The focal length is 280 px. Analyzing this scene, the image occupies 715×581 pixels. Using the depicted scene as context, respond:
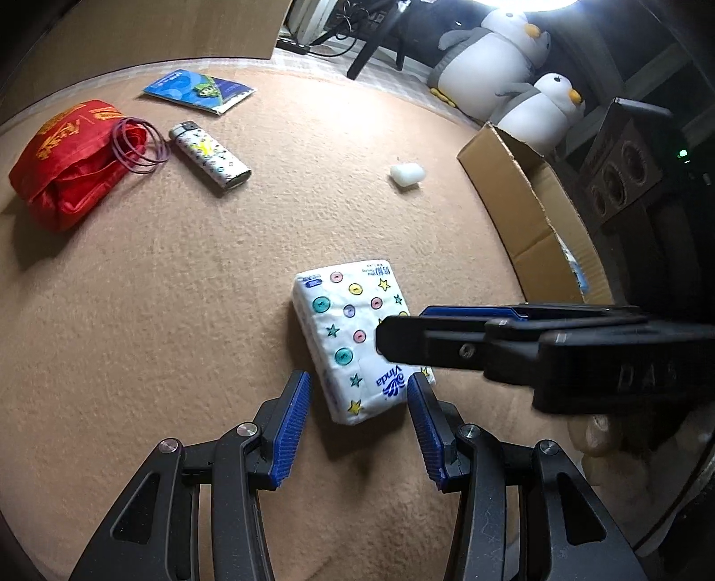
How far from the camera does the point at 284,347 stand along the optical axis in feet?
0.45

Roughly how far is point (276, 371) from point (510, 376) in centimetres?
10.6

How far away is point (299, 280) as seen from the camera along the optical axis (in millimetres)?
126

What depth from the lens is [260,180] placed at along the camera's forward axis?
164mm

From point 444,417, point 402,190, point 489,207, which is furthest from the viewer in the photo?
point 489,207

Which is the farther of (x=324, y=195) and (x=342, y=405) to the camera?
(x=324, y=195)

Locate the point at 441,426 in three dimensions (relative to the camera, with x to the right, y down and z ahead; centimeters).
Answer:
(2.6, 3.9, 7.9)

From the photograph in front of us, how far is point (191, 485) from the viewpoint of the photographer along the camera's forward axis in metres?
0.06

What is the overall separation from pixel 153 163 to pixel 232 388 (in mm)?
162

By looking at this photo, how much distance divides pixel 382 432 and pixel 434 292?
0.339 feet

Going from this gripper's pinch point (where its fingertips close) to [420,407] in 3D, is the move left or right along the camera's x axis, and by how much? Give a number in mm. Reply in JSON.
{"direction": "right", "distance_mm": 23}

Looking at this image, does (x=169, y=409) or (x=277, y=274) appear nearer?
(x=169, y=409)

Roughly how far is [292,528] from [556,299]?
0.892 feet

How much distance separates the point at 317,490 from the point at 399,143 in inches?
11.83

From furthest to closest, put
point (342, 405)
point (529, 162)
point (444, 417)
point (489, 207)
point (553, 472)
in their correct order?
1. point (529, 162)
2. point (489, 207)
3. point (342, 405)
4. point (444, 417)
5. point (553, 472)

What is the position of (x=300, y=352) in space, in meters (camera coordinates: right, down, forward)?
(-0.030, 0.025, 0.139)

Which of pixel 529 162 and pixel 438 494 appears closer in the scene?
pixel 438 494

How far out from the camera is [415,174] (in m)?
0.22

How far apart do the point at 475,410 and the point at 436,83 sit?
52.5 centimetres

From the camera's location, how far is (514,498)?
0.16m

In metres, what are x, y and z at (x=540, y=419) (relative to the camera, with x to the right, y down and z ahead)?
(0.172, 0.109, 0.203)

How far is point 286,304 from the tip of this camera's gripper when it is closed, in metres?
0.05

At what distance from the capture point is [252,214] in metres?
0.15

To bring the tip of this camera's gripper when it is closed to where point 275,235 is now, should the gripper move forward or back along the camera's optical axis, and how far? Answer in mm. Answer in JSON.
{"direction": "forward", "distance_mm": 25}

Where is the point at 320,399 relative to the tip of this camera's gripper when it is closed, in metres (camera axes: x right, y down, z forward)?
(-0.020, 0.014, 0.004)

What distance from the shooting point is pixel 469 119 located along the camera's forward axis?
39.9 centimetres

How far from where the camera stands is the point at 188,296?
0.402 feet
